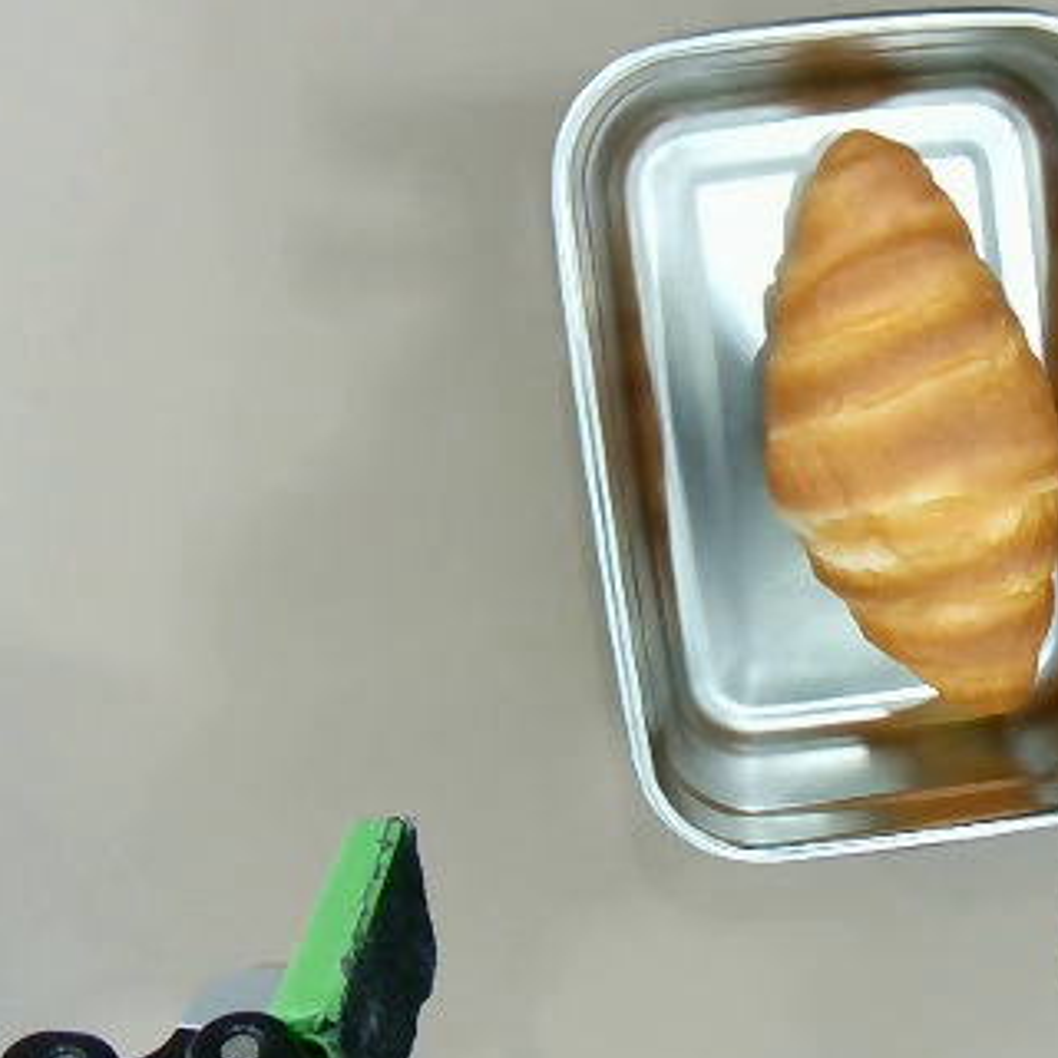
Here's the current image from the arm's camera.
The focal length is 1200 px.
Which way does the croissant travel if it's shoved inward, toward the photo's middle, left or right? left
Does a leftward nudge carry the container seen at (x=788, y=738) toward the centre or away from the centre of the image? toward the centre
